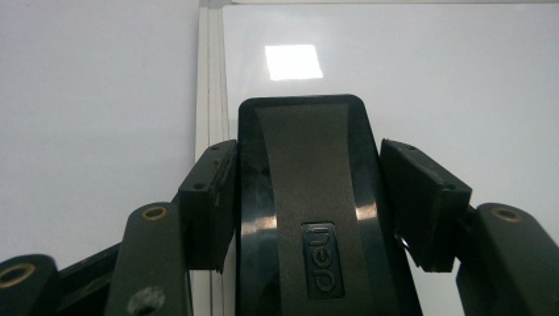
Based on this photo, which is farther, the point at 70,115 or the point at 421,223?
the point at 70,115

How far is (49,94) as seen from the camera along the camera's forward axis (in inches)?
6.69

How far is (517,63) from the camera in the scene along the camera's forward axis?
21.1 cm

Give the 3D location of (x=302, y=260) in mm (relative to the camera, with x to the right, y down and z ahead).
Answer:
(6, 27, 76)

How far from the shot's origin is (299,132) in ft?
0.32

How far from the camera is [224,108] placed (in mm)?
159

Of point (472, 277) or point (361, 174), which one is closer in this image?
point (472, 277)

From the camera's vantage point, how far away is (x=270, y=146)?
0.315 ft

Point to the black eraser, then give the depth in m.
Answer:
(299, 198), 0.086 m

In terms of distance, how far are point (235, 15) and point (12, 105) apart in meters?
0.15

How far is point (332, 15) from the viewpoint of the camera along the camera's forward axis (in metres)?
0.23

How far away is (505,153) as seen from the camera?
16.4cm

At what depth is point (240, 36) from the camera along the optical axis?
8.03 inches

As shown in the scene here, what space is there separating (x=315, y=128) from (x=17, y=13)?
0.26m

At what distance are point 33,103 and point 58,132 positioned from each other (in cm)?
3.1

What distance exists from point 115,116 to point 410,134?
0.17 metres

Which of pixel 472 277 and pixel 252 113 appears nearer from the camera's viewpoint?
pixel 472 277

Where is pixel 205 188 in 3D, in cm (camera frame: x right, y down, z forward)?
(-1.8, 0.7, 6.9)
